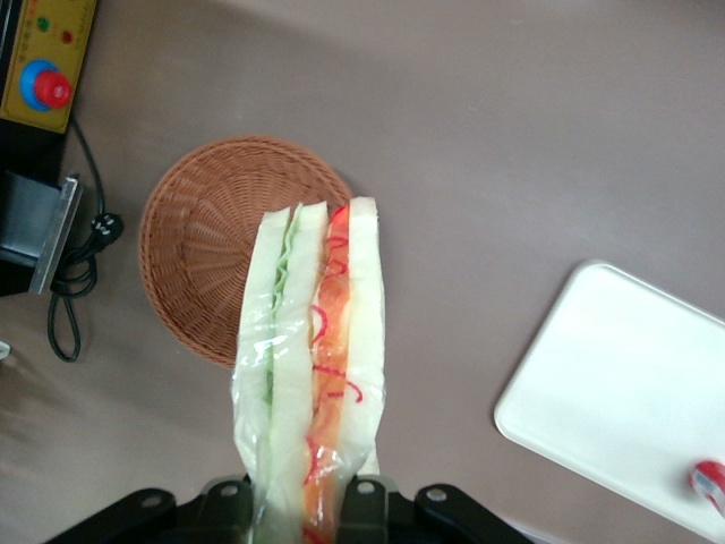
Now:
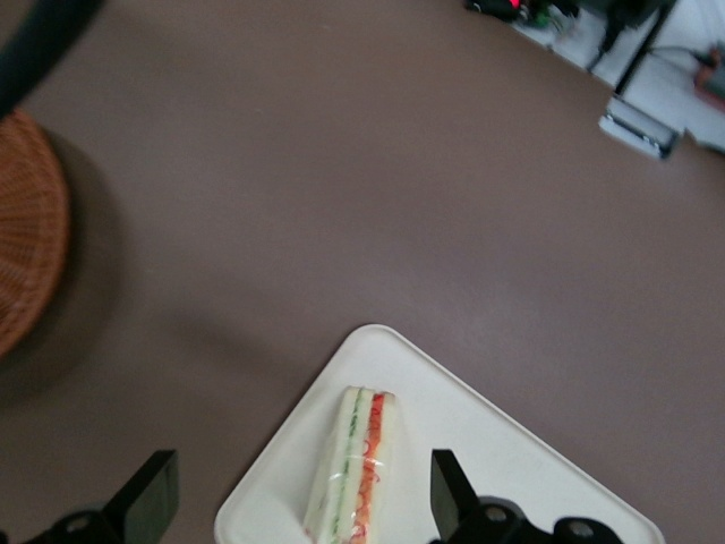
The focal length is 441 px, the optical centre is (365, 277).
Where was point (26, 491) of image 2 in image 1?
hidden
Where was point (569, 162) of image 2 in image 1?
out of view
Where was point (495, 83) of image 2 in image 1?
[678, 40]
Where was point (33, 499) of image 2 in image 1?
hidden
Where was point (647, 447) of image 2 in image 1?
out of view
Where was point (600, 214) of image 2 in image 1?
out of view
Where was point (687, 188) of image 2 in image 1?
out of view
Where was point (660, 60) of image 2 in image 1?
out of view
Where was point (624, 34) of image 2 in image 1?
out of view
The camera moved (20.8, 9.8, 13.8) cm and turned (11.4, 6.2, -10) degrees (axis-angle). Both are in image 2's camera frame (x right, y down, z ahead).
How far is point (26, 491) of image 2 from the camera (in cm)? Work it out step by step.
In image 1: hidden, so can't triangulate
Estimated depth ≈ 41.7 cm
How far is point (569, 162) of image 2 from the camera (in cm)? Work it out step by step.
In image 1: out of view, so can't triangulate
Estimated depth ≈ 45.5 cm
